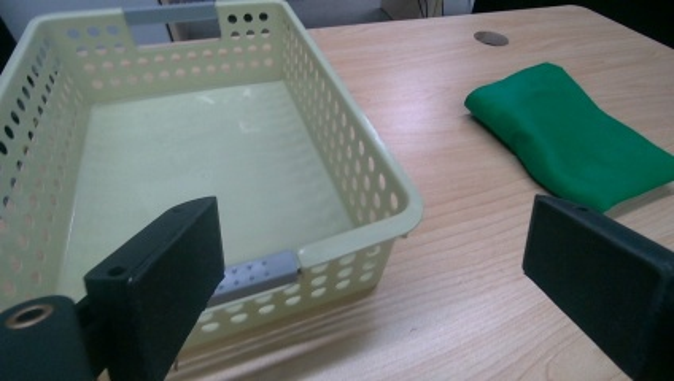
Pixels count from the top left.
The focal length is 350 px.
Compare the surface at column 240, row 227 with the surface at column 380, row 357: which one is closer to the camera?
the surface at column 380, row 357
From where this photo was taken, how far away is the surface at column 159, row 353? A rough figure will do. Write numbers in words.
sixty-four millimetres
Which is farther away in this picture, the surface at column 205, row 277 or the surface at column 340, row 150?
the surface at column 340, row 150
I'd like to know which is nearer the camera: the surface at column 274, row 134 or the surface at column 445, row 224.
the surface at column 445, row 224
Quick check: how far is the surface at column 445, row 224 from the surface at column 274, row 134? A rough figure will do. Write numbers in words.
one hundred seventy-one millimetres
